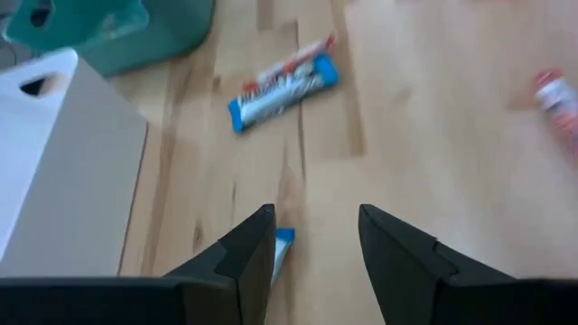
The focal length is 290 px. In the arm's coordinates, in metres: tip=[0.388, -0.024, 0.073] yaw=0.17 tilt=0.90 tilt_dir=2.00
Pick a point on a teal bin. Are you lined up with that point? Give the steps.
Teal bin: at (125, 34)
Where the gripper would land if it went straight down: (349, 257)
Error right in the image ≈ -0.183 m
Error up in the image ≈ 0.207 m
Image right, in the arm's axes = (cos(yaw), sin(yaw)) = (cos(0.17), sin(0.17)) = (0.986, 0.169)
Image up, in the arm's axes = (-sin(yaw), cos(yaw)) = (-0.169, 0.986)
Move = error right * image right + error up * image up = -0.183 * (0.986, 0.169) + 0.207 * (-0.169, 0.986) = (-0.215, 0.173) m
Target = tip + move = (0.388, -0.024) + (-0.215, 0.173) = (0.173, 0.149) m
Distance to move = sqrt((-0.215)^2 + 0.173^2) = 0.276 m
Lined up (within 0.02 m)? 0.276 >= 0.02, so no
